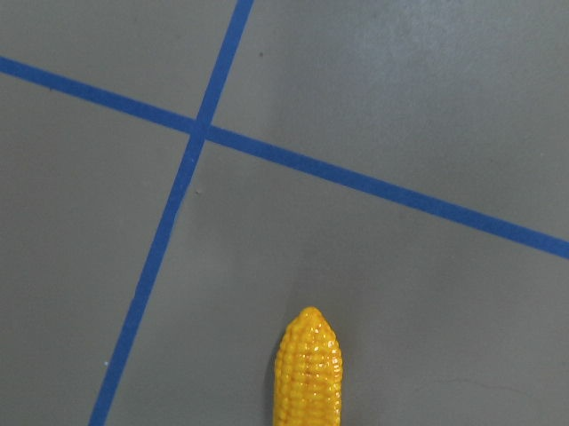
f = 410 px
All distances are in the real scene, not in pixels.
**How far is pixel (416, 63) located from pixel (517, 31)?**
63 millimetres

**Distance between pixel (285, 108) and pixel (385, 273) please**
118 millimetres

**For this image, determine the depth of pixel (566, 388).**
241 millimetres

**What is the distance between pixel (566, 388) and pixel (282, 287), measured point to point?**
178 millimetres

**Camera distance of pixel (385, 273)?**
249 millimetres

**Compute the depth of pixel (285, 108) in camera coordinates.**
253 millimetres

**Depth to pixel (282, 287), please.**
253 millimetres

